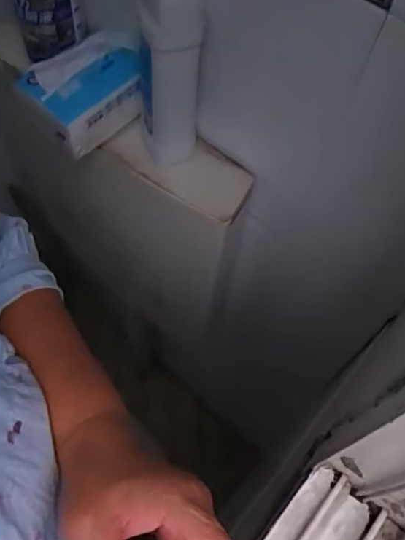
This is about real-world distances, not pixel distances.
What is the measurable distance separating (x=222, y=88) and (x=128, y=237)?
0.375 metres

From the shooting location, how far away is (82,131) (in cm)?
49.3

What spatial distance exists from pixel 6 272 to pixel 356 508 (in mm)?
292

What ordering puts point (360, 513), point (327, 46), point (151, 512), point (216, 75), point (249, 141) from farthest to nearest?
point (249, 141) → point (216, 75) → point (327, 46) → point (360, 513) → point (151, 512)

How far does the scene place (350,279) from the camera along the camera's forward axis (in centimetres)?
55.6

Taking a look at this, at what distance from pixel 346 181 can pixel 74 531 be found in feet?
1.226

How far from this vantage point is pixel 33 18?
0.496m

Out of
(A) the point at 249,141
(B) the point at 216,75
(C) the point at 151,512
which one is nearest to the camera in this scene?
(C) the point at 151,512

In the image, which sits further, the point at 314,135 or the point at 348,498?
the point at 314,135

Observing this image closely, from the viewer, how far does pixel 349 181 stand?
1.621 feet

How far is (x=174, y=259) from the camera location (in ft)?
2.614

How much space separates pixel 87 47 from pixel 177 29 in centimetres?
14.7

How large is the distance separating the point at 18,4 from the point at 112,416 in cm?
40.2

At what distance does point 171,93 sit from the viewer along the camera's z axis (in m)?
0.446

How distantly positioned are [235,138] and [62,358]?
28.7 centimetres

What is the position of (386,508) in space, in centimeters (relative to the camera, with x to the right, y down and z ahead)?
(11.4, 14.7, 33.2)

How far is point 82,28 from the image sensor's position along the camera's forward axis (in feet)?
1.717

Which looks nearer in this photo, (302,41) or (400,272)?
(302,41)

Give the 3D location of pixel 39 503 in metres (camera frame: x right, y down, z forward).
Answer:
(-0.093, 0.132, 0.304)

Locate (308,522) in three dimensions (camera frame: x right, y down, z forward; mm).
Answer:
(66, 156, 334)

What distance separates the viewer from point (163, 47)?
0.396 metres

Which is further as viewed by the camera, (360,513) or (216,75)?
(216,75)

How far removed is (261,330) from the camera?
746 mm
